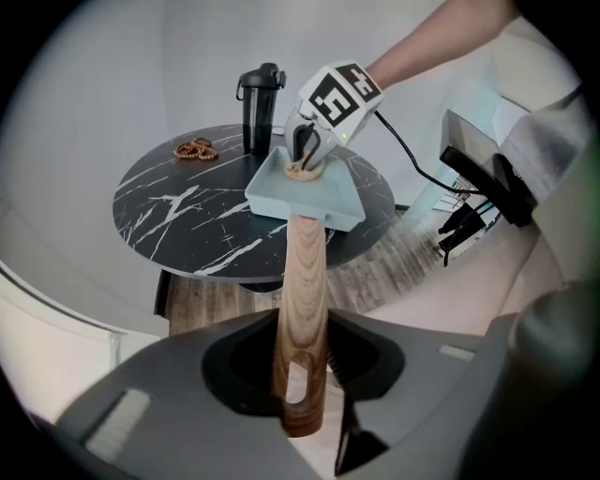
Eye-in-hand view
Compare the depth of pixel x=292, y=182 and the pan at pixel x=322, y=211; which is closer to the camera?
the pan at pixel x=322, y=211
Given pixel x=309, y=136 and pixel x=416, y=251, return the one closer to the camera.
pixel x=309, y=136
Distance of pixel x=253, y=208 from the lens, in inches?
7.1 inches
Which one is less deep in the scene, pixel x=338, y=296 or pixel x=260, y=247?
pixel x=260, y=247
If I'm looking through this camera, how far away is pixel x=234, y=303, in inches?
27.5 inches
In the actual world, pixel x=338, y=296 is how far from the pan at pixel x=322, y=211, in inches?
32.2 inches
